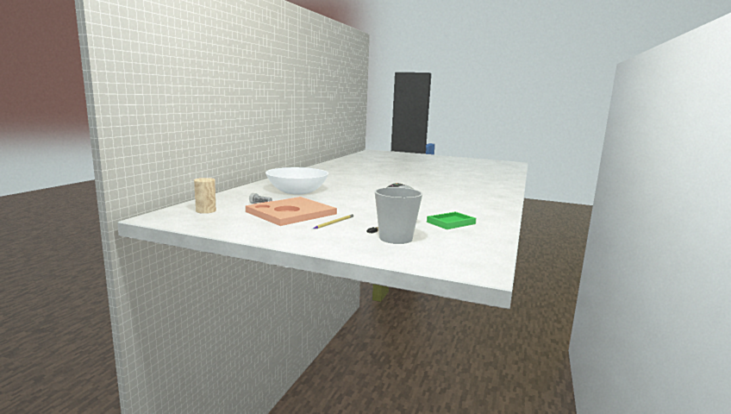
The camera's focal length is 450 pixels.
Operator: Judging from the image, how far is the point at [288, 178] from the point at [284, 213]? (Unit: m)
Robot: 0.204
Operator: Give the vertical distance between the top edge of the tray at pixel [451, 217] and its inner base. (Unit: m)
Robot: 0.008
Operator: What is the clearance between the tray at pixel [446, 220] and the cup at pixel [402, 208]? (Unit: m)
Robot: 0.093
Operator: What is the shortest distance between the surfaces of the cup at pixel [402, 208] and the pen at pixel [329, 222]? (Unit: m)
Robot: 0.112
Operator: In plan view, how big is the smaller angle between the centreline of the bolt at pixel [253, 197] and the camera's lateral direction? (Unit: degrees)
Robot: 24
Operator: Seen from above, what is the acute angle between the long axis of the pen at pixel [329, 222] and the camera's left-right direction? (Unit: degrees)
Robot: 55
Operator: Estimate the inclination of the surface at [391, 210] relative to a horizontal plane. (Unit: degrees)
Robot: 81
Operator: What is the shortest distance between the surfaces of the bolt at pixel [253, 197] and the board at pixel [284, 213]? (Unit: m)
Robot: 0.010
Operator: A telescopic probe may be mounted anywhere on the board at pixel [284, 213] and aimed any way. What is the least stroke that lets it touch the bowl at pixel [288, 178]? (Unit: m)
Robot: 0.055
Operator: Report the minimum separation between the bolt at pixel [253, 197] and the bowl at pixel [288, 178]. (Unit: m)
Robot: 0.081
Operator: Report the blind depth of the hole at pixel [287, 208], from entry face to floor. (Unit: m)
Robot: 0.011
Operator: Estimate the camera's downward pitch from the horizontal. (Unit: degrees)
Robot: 14
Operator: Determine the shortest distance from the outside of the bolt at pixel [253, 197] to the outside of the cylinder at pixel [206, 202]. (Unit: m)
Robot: 0.082
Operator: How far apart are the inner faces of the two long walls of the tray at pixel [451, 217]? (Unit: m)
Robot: 0.049
